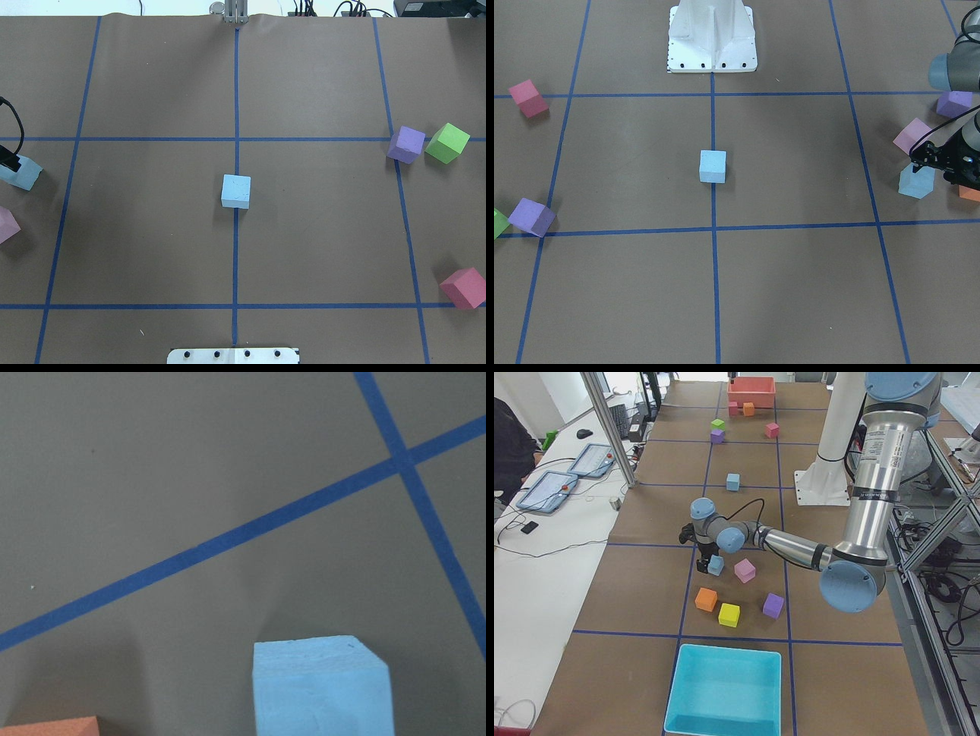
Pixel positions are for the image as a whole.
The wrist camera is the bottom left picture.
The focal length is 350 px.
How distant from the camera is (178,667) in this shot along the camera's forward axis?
21.2 cm

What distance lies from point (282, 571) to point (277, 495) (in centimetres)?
4.5

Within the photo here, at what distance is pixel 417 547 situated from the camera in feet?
0.678

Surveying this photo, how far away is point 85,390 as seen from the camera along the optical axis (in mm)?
208

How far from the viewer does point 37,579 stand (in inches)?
8.35

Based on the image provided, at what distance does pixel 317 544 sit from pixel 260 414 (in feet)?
0.272

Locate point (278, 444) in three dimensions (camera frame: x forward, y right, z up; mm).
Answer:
(207, 21, 65)

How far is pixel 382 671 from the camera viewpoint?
0.149m

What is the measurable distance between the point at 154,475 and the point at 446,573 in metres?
0.182

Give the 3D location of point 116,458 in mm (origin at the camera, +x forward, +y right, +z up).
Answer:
(209, -75, 57)

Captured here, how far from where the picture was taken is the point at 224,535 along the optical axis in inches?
8.23

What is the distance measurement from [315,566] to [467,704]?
122 mm

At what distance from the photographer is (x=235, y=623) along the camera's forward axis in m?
0.210

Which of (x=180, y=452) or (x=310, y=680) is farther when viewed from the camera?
(x=180, y=452)

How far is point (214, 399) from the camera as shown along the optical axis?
8.15 inches

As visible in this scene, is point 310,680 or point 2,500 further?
point 2,500

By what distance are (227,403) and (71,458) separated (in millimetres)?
98

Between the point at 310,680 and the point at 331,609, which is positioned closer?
the point at 310,680

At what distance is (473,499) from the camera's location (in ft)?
0.674

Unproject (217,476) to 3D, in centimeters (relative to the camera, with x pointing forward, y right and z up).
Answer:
(20.8, -1.5, 4.7)

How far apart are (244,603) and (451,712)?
139 mm
